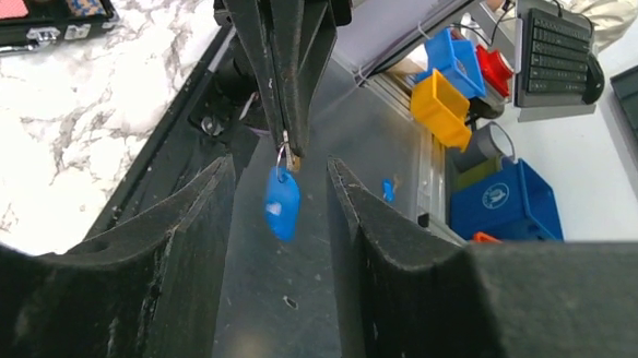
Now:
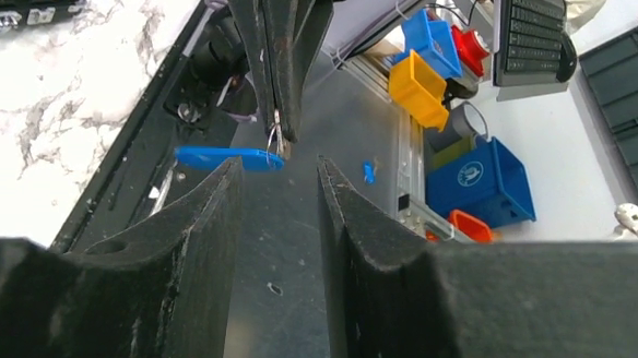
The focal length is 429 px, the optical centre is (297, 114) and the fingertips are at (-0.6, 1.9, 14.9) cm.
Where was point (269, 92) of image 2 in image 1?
[278, 115]
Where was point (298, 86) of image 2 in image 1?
[305, 108]
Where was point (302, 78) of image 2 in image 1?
[308, 100]
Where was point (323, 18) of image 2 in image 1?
[327, 42]
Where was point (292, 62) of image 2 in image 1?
[297, 88]
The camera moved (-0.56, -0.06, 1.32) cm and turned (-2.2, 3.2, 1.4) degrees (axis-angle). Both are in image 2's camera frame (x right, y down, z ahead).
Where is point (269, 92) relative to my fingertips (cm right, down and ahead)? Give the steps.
In image 1: (278, 115)
Lens distortion: too large to triangulate
Estimated depth ~ 17.4 cm
Right of the camera = (x - centre x) * depth / focal length = (269 - 297) * 17.4 / 429 = -1.1 cm
Down from the camera = (y - centre y) * depth / focal length = (92 - 114) * 17.4 / 429 = -0.9 cm
Offset = (right, down, depth) - fingertips = (-1.1, -0.9, 17.4) - (-0.6, 1.9, 14.9) = (-0.5, -2.8, 2.5) cm
Between the fingers? no
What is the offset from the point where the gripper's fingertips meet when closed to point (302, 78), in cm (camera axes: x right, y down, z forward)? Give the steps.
In image 1: (308, 100)
Lens distortion: too large to triangulate
Estimated depth ~ 19.4 cm
Right of the camera = (x - centre x) * depth / focal length = (302 - 297) * 19.4 / 429 = 0.2 cm
Down from the camera = (y - centre y) * depth / focal length = (78 - 114) * 19.4 / 429 = -1.6 cm
Offset = (right, down, depth) - fingertips = (0.2, -1.6, 19.4) - (-0.6, 1.9, 14.9) = (0.8, -3.5, 4.5) cm
Between the fingers? no
